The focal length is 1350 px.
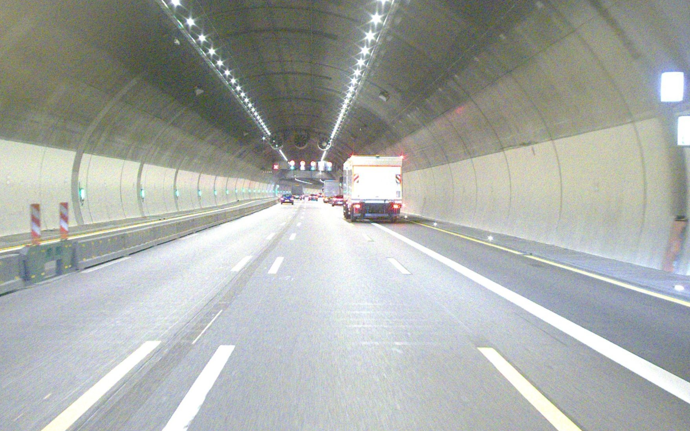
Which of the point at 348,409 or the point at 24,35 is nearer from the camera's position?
the point at 348,409

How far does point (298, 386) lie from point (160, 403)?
4.70ft

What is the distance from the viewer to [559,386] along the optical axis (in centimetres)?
1086

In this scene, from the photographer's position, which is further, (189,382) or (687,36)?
(687,36)

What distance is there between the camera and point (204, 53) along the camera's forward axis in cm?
5710

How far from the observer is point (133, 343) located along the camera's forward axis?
44.4 feet

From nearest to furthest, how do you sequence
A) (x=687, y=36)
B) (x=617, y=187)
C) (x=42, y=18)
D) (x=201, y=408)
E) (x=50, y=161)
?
(x=201, y=408)
(x=687, y=36)
(x=617, y=187)
(x=42, y=18)
(x=50, y=161)

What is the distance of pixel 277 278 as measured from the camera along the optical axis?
23.6 m

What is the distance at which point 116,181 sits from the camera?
62.6 meters

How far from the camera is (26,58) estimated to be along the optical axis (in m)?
36.9

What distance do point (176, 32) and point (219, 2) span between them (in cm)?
356

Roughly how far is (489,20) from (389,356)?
2374cm

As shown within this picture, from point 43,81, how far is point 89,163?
1460 centimetres

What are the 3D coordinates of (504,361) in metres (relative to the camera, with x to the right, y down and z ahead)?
(1.47, 1.34, 12.44)

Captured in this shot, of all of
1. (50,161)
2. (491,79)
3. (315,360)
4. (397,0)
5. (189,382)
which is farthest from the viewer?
(50,161)

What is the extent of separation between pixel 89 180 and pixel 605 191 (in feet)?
90.8

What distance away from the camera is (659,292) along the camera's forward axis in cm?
2095

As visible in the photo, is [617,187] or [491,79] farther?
[491,79]

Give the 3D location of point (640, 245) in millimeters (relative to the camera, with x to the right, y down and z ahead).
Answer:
(6395, 635, 29168)

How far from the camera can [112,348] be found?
13.1 metres

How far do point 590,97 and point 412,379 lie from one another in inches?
877

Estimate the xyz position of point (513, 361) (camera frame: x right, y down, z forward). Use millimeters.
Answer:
(1562, 1345, 12479)

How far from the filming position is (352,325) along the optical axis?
15.6 metres
